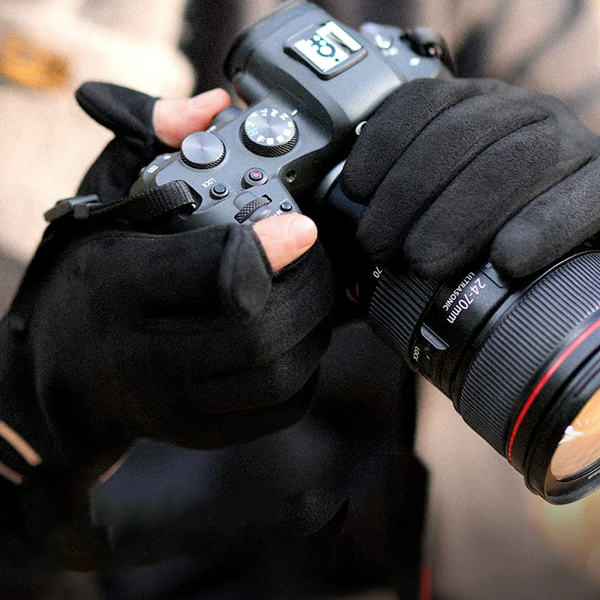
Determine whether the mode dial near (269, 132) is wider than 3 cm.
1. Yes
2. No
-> 2
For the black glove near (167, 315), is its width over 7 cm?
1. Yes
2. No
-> 1
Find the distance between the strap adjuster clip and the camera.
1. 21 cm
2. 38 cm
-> 2
